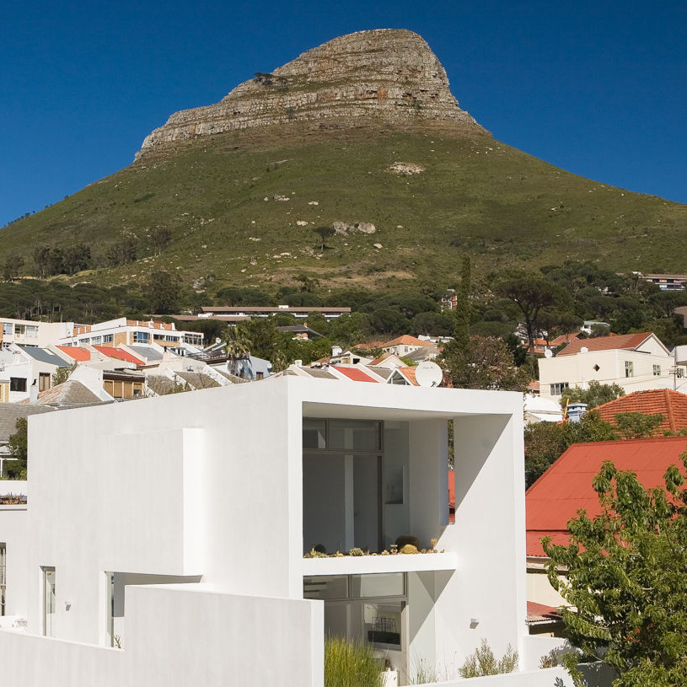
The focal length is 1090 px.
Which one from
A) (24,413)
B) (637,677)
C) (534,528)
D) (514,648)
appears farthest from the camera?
(24,413)

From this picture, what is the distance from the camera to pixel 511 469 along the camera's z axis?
65.4ft

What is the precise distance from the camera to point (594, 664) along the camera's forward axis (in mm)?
17363

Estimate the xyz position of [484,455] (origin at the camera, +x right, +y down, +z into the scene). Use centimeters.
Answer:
(263, 210, 2043)

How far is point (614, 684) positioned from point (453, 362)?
46733mm

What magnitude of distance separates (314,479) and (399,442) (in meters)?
2.02

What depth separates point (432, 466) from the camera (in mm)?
20978

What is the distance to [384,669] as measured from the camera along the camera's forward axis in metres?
19.7

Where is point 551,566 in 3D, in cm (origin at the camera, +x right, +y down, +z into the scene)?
(324, 348, 1697)

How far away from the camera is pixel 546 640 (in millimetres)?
18698

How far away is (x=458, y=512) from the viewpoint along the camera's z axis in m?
20.4

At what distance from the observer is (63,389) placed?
225 feet

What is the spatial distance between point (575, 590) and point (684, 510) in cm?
216

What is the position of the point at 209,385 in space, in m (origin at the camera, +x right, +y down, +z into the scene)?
(-8.51, 2.68, 69.05)

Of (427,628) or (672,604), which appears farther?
(427,628)

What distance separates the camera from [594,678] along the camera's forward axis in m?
17.3

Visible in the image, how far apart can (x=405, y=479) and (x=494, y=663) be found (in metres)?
3.99

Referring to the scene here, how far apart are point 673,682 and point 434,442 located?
6949mm

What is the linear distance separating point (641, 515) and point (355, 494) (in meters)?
5.52

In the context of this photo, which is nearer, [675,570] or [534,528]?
[675,570]

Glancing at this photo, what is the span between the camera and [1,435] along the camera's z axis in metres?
63.5

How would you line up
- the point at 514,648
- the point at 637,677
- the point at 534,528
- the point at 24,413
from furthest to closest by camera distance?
the point at 24,413, the point at 534,528, the point at 514,648, the point at 637,677

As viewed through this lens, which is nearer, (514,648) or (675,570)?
(675,570)
